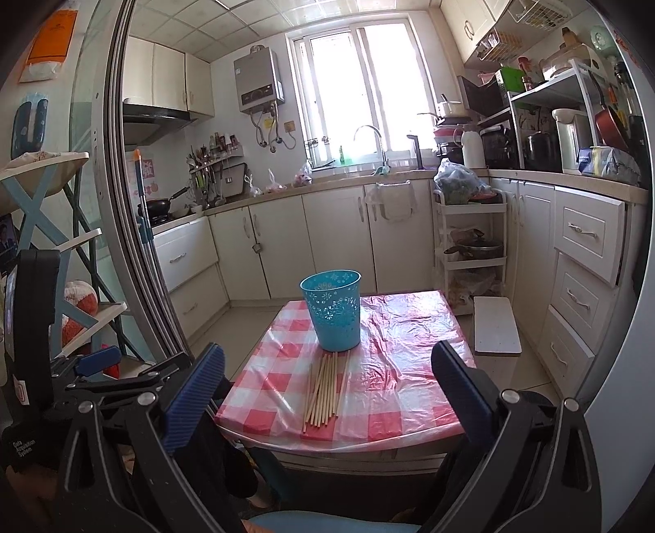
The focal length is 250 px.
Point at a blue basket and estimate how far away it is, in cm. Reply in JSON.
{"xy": [330, 293], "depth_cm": 50.1}
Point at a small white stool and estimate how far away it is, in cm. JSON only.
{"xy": [496, 352], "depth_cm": 62.8}
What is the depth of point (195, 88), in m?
1.475
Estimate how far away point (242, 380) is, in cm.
50.2
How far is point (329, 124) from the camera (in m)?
1.764
